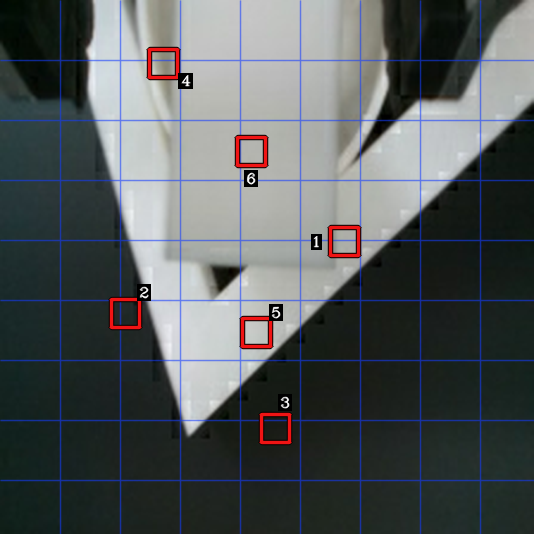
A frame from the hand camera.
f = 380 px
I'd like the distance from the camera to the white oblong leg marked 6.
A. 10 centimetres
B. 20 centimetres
A
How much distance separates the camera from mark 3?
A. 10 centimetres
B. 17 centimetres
B
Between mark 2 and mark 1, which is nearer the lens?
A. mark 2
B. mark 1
B
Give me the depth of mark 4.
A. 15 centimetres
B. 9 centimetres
A
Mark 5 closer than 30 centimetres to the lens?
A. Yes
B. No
A
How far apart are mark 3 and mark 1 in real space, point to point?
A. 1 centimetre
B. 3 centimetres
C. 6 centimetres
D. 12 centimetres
C
